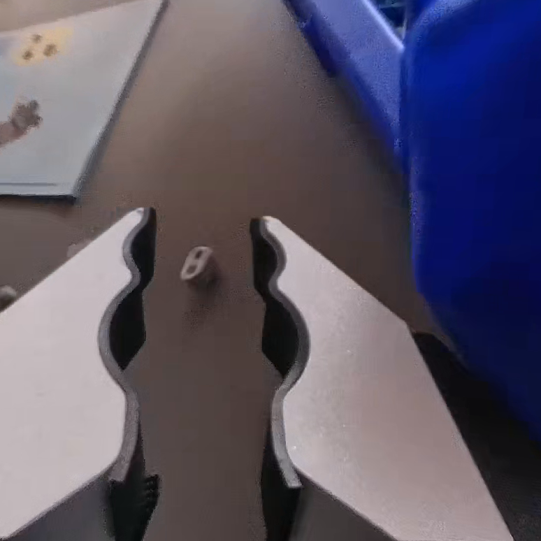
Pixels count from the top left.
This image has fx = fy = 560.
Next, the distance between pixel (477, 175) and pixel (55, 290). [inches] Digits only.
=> 3
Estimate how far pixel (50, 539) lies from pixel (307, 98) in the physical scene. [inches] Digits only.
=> 8
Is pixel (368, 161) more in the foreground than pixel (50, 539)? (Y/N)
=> N
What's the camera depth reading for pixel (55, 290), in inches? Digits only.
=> 4
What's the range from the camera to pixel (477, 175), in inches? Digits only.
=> 4
